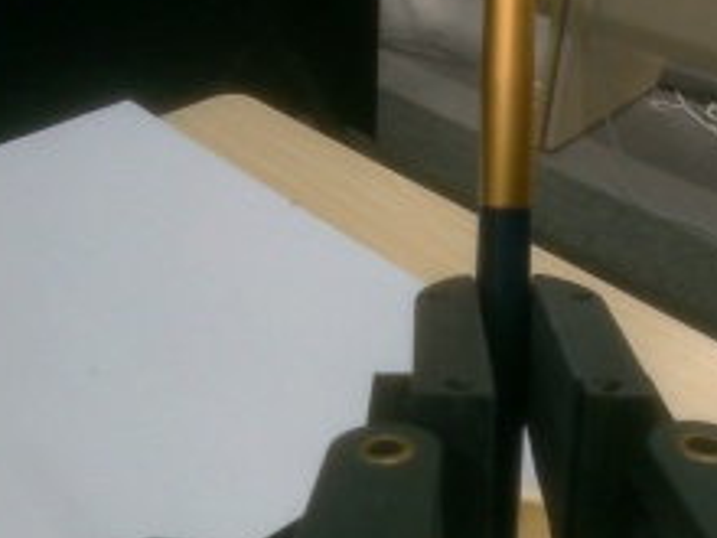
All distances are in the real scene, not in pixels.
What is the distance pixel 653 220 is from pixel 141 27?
3.691 ft

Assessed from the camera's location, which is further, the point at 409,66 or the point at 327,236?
the point at 409,66

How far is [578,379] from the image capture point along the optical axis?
7.2 cm

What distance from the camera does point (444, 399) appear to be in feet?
0.23

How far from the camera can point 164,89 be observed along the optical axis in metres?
1.24

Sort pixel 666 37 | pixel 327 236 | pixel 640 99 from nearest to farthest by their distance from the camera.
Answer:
pixel 327 236 < pixel 666 37 < pixel 640 99

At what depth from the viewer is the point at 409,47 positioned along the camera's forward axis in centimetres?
221.2

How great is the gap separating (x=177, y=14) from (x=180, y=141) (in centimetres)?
74.6

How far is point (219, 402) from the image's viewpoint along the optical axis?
0.34m

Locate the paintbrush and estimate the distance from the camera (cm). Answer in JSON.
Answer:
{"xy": [506, 141], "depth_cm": 8.1}

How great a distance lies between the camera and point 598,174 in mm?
1702

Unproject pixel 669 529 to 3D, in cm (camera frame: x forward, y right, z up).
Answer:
(5.9, 2.8, -2.3)

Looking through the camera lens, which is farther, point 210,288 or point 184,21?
point 184,21

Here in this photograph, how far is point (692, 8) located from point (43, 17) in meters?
1.14

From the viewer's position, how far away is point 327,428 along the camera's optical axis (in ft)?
1.08

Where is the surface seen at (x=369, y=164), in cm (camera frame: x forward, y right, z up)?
(53.0, 1.0, 7.7)

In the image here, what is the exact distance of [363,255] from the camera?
423mm

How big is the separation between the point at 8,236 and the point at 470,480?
0.43 m
